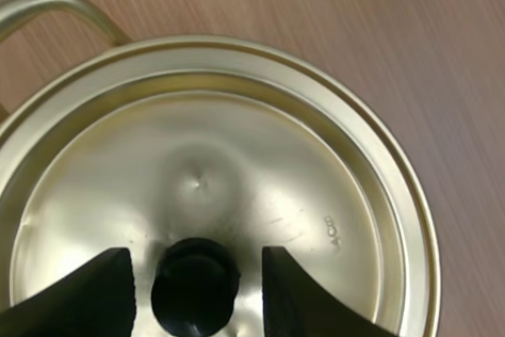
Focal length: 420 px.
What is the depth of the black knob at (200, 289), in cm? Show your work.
Physical span ≈ 2.5 cm
Endpoints: (155, 279), (235, 298)
Apparent span = sqrt((235 - 155)^2 + (298 - 279)^2) = 82 px
Depth = focal length * physical span / apparent span = 420 * 2.5 / 82 = 12.8 cm
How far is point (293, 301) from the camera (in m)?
0.08
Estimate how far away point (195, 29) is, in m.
0.27
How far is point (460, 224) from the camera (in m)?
0.25
